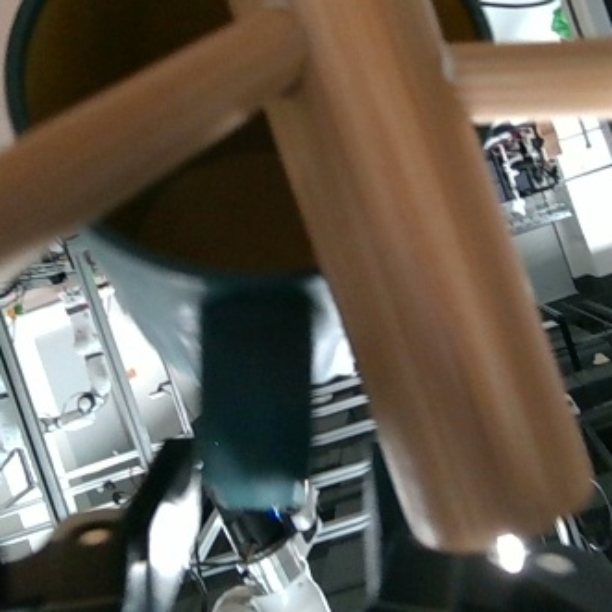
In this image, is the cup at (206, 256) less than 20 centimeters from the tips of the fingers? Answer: yes
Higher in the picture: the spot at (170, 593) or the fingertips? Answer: the fingertips
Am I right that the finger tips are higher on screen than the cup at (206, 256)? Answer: no
